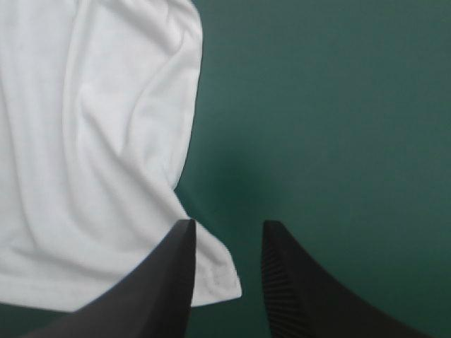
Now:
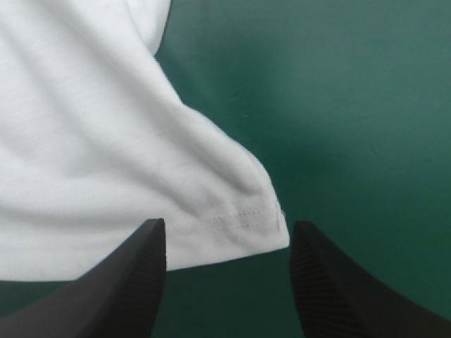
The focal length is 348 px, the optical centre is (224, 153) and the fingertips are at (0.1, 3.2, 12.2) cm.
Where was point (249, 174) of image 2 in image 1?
[220, 253]
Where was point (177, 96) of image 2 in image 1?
[184, 211]
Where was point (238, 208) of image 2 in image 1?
[214, 273]
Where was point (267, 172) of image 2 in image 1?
[230, 253]
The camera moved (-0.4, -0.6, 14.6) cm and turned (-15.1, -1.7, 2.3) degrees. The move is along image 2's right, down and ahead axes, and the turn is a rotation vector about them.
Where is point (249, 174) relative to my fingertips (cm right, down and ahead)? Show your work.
Match in image 1: (220, 253)
Lens distortion: small
Without the rotation = (220, 253) rotated by (15.1, 1.7, -2.3) degrees = (232, 159)
Disparity in x = 232 − 249 = -17 px
Pixels from centre = 232 − 224 = 8 px
Depth = (focal length × move right − pixels from centre × move ahead) ÷ disparity = (348 × (-0.4) − 8 × 14.6) ÷ (-17) = (-139.2 − 116.8) ÷ (-17) = -256 ÷ (-17) = 15.1 cm
Right of the camera = (x − centre x) × depth ÷ focal length = (249 − 224) × 15.1 ÷ 348 = 1.1 cm
Down from the camera = (y − centre y) × depth ÷ focal length = (174 − 153) × 15.1 ÷ 348 = 0.9 cm
From the fingertips = (right, down, depth) − fingertips = (1.1, 0.9, 15.1) − (0.1, 3.2, 12.2) = (1.0, -2.3, 2.9) cm
Would the fingertips close on that exact spot? no
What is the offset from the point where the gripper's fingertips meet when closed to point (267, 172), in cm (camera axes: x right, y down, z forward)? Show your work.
Match in image 1: (230, 253)
Lens distortion: small
Without the rotation = (230, 253) rotated by (15.1, 1.7, -2.3) degrees = (242, 158)
Disparity in x = 242 − 267 = -25 px
Pixels from centre = 242 − 224 = 18 px
Depth = (focal length × move right − pixels from centre × move ahead) ÷ disparity = (348 × (-0.4) − 18 × 14.6) ÷ (-25) = (-139.2 − 262.8) ÷ (-25) = -402 ÷ (-25) = 16.1 cm
Right of the camera = (x − centre x) × depth ÷ focal length = (267 − 224) × 16.1 ÷ 348 = 2.0 cm
Down from the camera = (y − centre y) × depth ÷ focal length = (172 − 153) × 16.1 ÷ 348 = 0.9 cm
From the fingertips = (right, down, depth) − fingertips = (2.0, 0.9, 16.1) − (0.1, 3.2, 12.2) = (1.9, -2.3, 3.9) cm
Would the fingertips close on that exact spot? no
